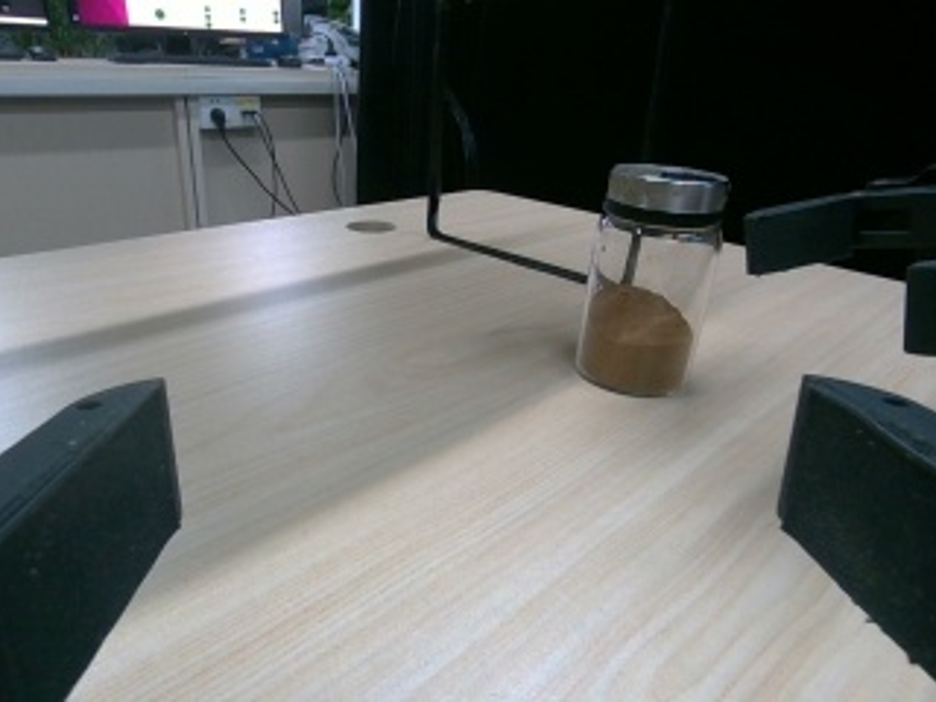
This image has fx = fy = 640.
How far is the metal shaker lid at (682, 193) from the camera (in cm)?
28.4
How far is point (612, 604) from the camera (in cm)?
19.6
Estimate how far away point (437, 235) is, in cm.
59.2
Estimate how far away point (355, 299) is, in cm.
43.8
